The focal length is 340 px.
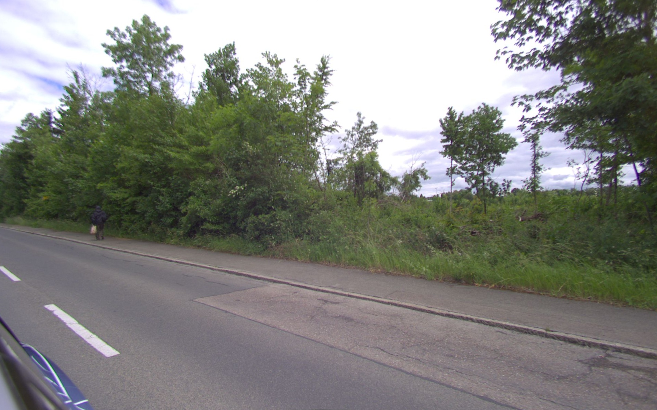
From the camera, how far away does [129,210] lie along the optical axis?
1747cm

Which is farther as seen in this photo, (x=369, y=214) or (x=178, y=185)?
(x=178, y=185)

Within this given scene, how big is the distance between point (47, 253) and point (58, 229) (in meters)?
17.8

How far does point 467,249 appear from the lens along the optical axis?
830 centimetres

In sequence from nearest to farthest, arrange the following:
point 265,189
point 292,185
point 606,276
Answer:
point 606,276 < point 265,189 < point 292,185

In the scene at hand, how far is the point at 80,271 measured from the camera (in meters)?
8.84

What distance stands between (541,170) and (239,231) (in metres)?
16.5

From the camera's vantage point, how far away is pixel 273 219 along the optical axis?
11121 mm

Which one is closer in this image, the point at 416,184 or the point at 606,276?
the point at 606,276

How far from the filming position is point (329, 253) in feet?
30.5

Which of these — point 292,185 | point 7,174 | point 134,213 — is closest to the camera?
point 292,185

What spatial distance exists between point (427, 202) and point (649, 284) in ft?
101

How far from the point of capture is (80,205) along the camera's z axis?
2335cm

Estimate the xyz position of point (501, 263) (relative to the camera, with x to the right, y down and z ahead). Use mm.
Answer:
(3877, 1262, 7430)

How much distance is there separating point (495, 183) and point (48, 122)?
51611 millimetres

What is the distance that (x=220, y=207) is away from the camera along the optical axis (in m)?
13.1

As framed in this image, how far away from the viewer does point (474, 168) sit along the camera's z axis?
24.0 meters

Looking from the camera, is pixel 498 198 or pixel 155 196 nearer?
pixel 155 196

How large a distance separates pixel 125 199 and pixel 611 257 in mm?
19580

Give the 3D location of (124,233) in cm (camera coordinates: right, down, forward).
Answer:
(-1068, 152, 1833)

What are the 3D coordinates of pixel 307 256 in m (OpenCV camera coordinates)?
(-0.43, 1.44, 9.60)

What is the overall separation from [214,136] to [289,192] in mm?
4965

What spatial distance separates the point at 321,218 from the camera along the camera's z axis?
11510 millimetres
